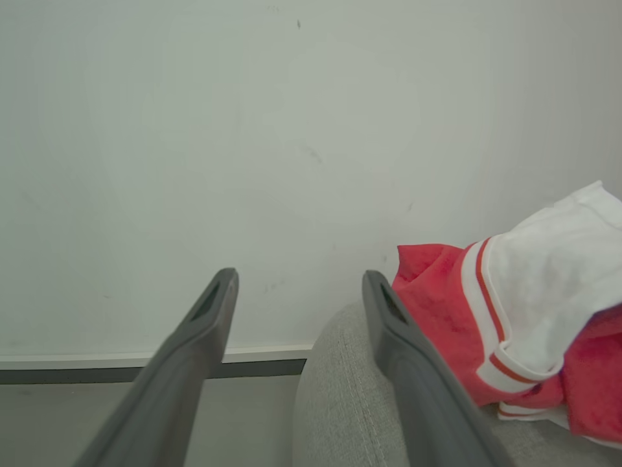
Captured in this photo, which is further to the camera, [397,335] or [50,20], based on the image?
[50,20]

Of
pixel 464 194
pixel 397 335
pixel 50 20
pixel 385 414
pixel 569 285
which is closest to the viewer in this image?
pixel 397 335

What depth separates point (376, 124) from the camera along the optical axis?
0.468 meters

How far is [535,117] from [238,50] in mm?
441

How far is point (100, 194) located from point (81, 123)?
99 millimetres

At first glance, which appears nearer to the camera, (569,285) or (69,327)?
(569,285)

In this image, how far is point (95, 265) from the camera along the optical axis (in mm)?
498

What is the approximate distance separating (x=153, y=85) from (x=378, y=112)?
12.08 inches

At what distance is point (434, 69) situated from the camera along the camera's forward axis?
1.477 feet

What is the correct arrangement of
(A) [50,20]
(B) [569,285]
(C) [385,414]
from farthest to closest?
(A) [50,20], (C) [385,414], (B) [569,285]

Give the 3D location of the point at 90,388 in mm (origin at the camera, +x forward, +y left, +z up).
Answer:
(562, 427, -298)

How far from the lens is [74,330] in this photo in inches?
21.09

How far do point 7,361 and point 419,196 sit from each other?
79.3 centimetres

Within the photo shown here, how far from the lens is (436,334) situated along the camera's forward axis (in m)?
0.178

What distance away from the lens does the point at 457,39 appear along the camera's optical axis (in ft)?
1.440

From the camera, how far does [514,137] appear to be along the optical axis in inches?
19.46

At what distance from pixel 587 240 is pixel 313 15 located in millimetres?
404

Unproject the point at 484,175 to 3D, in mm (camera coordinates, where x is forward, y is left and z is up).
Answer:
(512, -275, 92)

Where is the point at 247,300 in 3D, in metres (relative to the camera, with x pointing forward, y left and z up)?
(0.552, 0.115, -0.120)

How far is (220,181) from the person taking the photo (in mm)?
474

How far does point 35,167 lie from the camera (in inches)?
17.18

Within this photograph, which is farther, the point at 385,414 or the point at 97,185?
the point at 97,185

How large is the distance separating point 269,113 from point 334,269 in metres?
0.269
